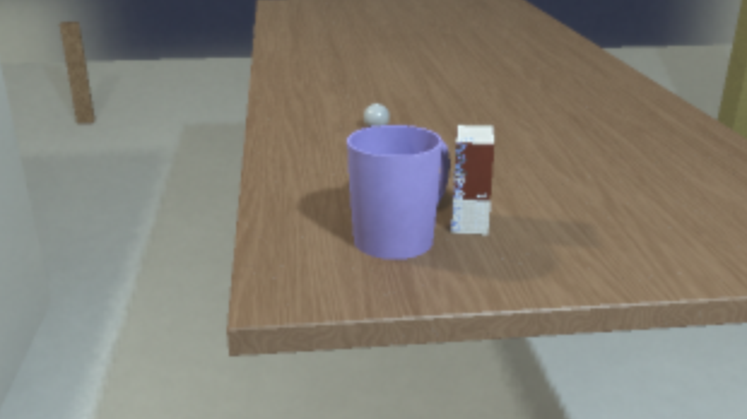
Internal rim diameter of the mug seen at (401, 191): 8.9 cm
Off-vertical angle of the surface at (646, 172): 90 degrees
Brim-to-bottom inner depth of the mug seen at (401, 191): 10.9 cm
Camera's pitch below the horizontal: 24 degrees
